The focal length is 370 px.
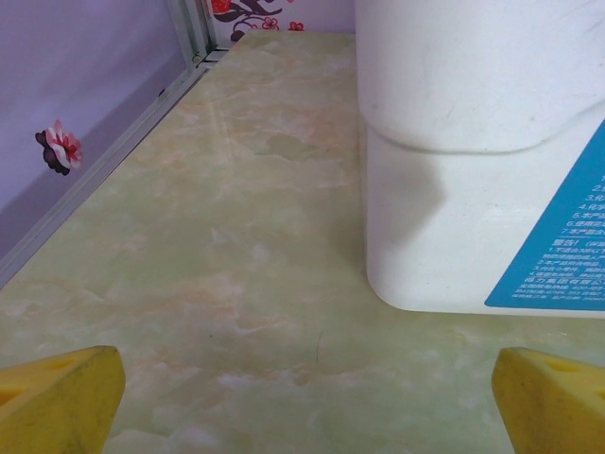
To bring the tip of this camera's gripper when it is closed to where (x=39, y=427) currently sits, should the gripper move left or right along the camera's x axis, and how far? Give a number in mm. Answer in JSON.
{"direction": "left", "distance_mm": 47}

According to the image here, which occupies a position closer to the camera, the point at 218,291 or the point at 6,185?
the point at 218,291

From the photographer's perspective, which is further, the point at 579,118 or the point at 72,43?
the point at 72,43

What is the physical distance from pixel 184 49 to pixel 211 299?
0.357 meters

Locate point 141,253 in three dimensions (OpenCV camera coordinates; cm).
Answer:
(-9.4, 1.6, 21.6)

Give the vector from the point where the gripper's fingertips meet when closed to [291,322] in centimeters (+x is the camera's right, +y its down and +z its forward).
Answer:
(-0.6, 1.6, 8.5)

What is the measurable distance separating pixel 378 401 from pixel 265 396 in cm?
4.8

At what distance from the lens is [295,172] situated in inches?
10.05

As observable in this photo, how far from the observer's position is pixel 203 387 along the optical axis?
16.2 cm

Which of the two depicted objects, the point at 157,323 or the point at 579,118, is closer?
the point at 579,118

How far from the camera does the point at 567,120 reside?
0.280 feet

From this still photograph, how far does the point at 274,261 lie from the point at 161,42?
0.332m

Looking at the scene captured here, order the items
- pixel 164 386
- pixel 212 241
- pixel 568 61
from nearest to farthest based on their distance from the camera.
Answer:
pixel 568 61
pixel 164 386
pixel 212 241

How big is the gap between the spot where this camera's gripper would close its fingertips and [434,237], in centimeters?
5.9

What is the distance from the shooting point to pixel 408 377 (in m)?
0.159

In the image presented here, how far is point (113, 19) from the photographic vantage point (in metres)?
0.343

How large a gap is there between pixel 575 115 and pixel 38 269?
0.256m

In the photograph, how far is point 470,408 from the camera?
14.9 cm

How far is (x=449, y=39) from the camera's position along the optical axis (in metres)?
0.074

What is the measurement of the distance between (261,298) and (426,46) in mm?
144

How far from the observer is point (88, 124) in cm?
33.5

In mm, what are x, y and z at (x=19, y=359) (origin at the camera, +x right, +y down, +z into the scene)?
(-136, 64, 176)

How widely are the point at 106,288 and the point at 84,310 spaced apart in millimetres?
15

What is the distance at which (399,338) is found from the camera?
171 mm

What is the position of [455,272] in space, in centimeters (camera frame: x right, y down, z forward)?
(5.8, 1.8, 14.1)

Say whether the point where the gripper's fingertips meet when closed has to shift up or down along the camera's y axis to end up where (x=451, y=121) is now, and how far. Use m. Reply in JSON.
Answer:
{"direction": "up", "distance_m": 0.055}

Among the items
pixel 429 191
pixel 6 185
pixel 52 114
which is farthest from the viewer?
pixel 52 114
